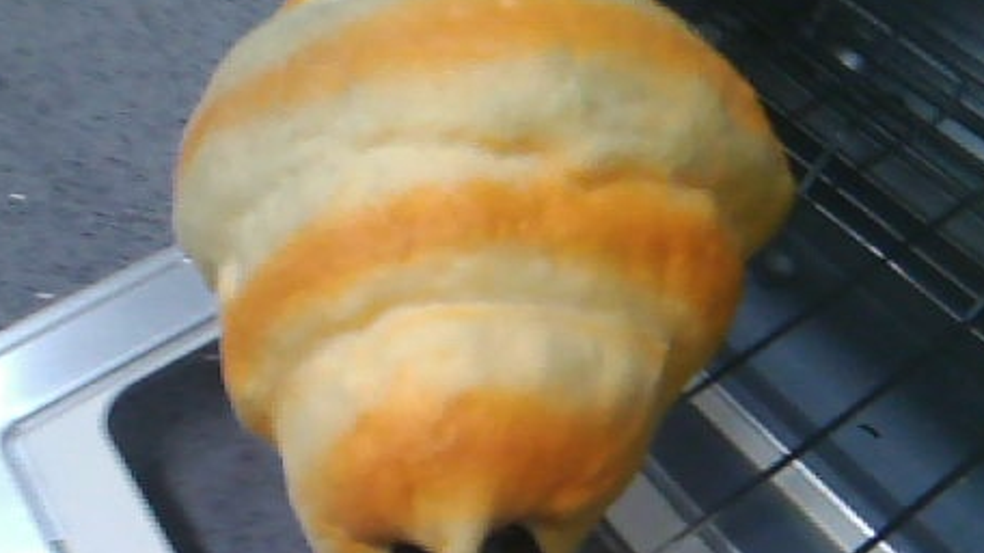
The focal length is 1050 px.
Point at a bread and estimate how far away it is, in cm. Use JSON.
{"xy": [482, 243], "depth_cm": 11.1}
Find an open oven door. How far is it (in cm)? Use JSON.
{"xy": [50, 545], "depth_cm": 25.4}
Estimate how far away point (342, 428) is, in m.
0.11
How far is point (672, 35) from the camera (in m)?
0.12
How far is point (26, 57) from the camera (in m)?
0.40
